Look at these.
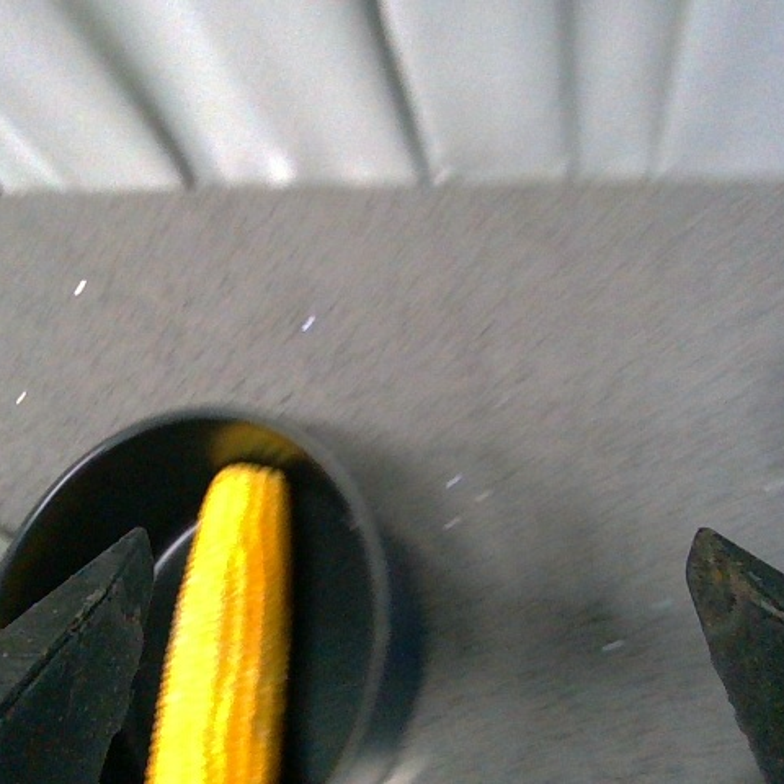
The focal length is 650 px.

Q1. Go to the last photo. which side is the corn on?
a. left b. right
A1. a

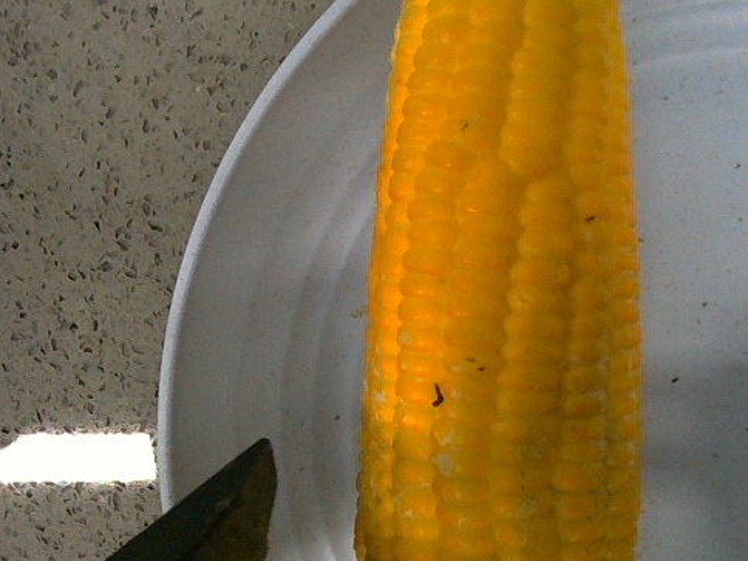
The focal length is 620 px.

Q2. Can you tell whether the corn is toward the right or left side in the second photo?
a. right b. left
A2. a

